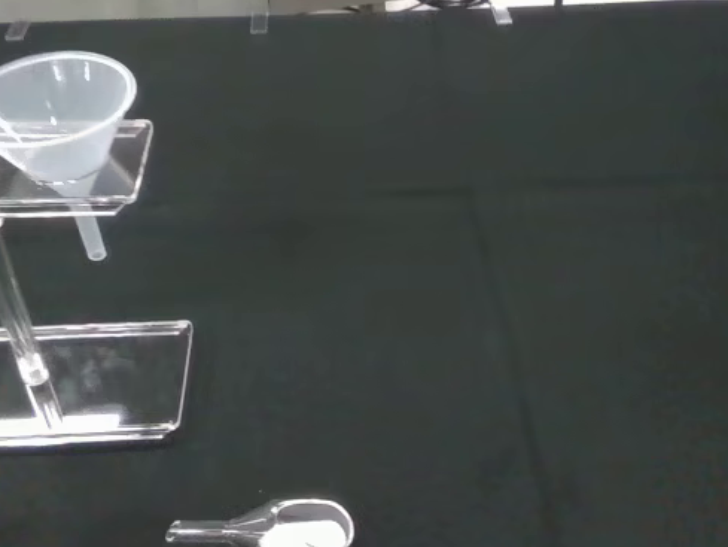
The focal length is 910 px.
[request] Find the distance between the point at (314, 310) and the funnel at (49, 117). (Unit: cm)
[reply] 25.3 centimetres
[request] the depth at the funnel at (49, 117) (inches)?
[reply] 19.3 inches
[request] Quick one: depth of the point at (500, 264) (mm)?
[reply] 712 millimetres
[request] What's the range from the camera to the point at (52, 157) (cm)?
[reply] 45.7 centimetres
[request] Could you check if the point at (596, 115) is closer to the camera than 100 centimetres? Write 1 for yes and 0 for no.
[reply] 1
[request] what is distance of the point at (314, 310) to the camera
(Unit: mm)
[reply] 674 millimetres
